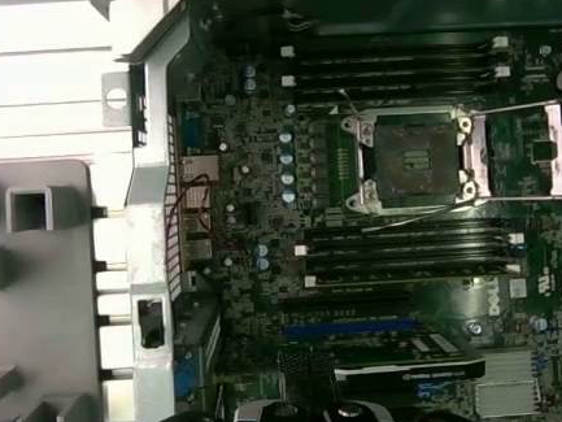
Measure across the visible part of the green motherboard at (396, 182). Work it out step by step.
True size ≈ 25.6 cm
Edge pixels: (390, 42), (406, 406)
Size in the image = √((406 − 390)² + (406 − 42)²) = 364 px
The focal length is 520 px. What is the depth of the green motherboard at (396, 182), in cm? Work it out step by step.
Distance = focal length × true size / size in the image = 520 × 25.6 / 364 = 36.6 cm
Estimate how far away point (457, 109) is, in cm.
36.4
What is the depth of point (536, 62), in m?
0.368
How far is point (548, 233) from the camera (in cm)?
36.5
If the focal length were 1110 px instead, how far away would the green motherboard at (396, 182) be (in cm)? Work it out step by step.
Distance = focal length × true size / size in the image = 1110 × 25.6 / 364 = 78.1 cm
